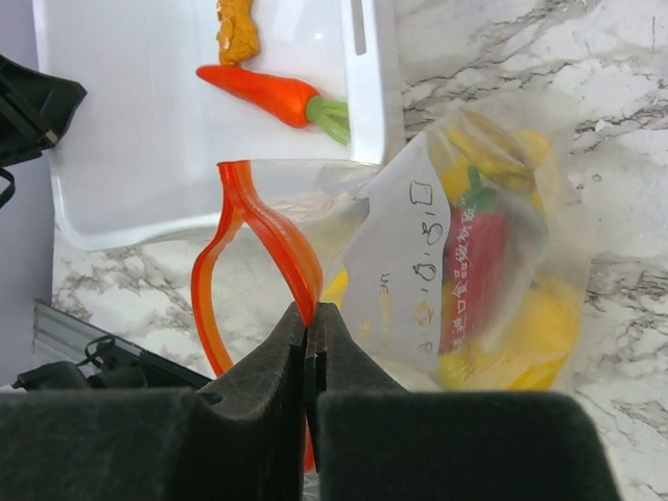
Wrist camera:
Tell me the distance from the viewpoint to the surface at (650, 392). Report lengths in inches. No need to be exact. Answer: 12 inches
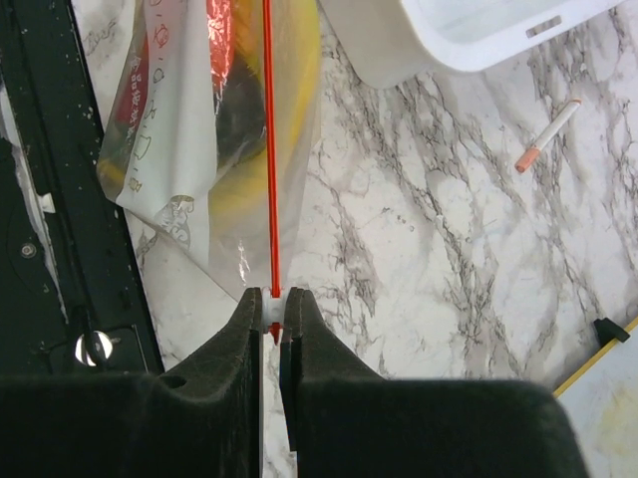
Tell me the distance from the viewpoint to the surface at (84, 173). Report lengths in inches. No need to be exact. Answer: 14 inches
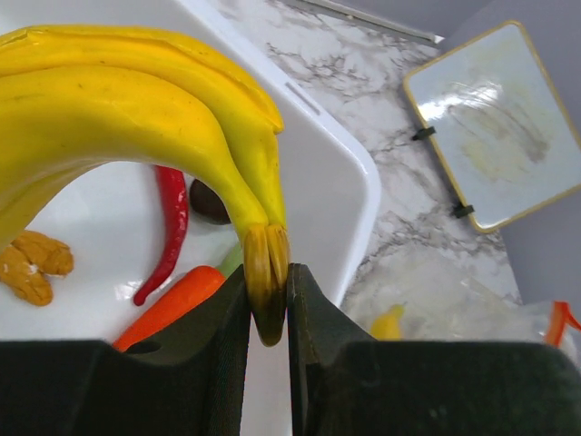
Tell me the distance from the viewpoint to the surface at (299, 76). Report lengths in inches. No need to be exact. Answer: 22 inches
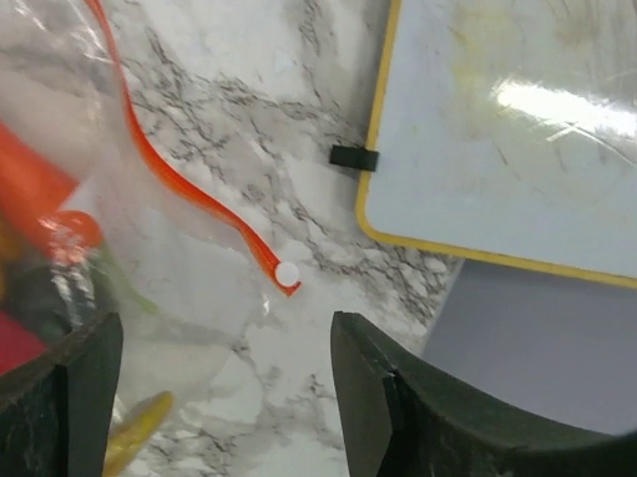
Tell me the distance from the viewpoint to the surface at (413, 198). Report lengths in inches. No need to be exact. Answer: 14 inches
